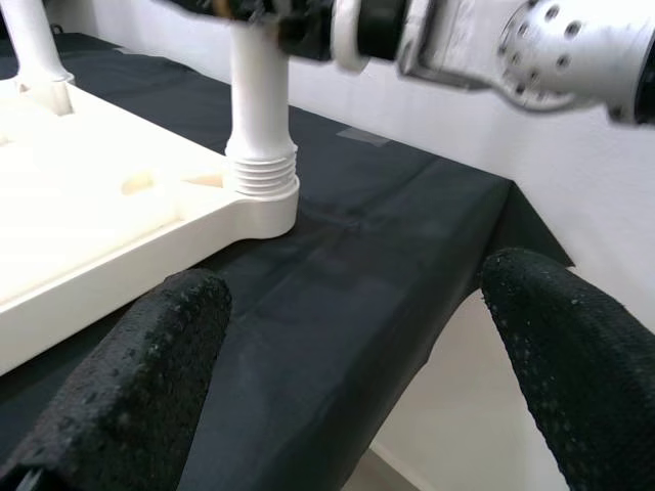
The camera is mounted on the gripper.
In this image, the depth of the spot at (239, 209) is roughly 292 mm.
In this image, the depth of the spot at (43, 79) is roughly 445 mm.
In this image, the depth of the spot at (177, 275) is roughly 87 mm.
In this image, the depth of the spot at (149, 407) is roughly 61 mm.
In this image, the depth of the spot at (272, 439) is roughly 190 mm.
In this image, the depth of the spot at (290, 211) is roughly 313 mm.
